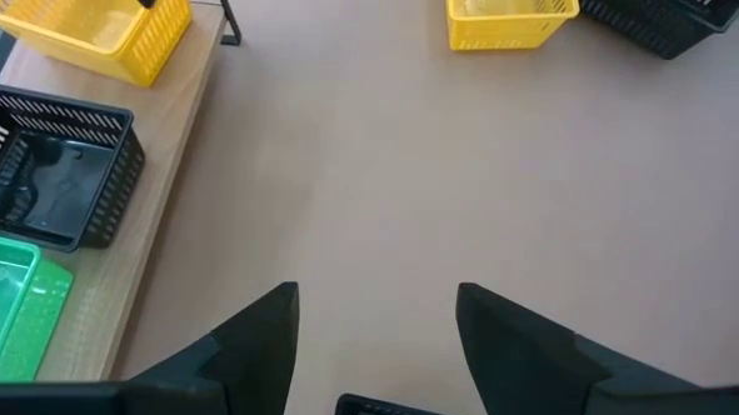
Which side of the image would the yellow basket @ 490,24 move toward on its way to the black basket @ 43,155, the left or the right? left
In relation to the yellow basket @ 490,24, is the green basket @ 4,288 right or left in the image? left
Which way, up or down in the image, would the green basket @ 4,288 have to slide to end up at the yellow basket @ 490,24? up
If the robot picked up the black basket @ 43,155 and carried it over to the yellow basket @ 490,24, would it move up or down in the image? up
